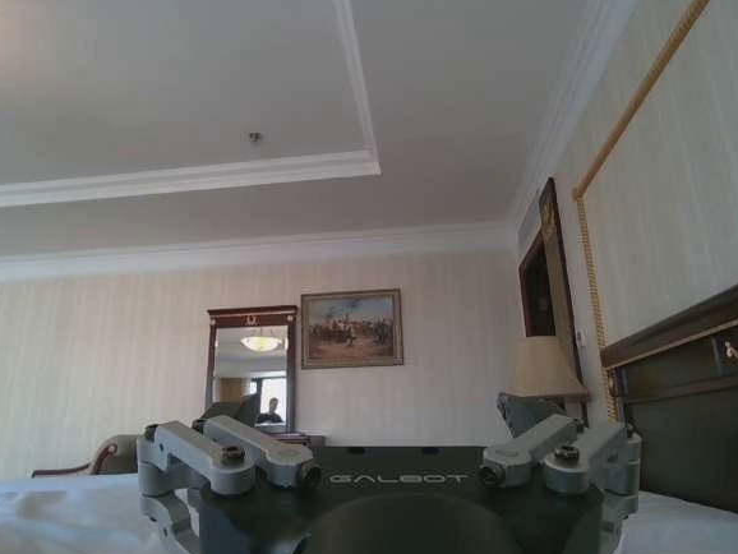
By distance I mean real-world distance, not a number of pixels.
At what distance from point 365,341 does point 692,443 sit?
266.9 cm

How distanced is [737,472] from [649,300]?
650 mm

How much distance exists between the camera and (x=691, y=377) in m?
1.399

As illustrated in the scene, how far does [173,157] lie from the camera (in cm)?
320.1

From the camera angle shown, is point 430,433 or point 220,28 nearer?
point 220,28

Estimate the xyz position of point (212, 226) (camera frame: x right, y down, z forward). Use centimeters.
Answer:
(-123.7, -39.8, 393.3)

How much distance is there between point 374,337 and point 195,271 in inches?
65.29

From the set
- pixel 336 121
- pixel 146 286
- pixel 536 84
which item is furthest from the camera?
pixel 146 286

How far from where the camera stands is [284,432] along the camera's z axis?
3.727 m

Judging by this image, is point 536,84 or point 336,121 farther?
point 336,121

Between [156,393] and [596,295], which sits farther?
[156,393]

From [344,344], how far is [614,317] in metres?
2.258

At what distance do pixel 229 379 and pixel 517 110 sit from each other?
2822 millimetres

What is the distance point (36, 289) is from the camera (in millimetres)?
4376

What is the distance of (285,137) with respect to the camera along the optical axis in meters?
3.051

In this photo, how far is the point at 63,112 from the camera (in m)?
2.725

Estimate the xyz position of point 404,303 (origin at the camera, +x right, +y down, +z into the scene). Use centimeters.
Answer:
(27.6, 20.9, 397.9)

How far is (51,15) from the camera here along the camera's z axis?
2.123 m

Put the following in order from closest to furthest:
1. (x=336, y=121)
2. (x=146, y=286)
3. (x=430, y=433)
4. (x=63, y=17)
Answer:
(x=63, y=17)
(x=336, y=121)
(x=430, y=433)
(x=146, y=286)

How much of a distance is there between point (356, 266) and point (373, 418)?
121.7 cm

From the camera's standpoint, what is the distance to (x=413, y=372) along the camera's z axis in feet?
12.495

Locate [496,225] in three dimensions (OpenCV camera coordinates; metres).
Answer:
(1.022, -0.415, 4.070)

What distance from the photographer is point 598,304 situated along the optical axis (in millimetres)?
2227
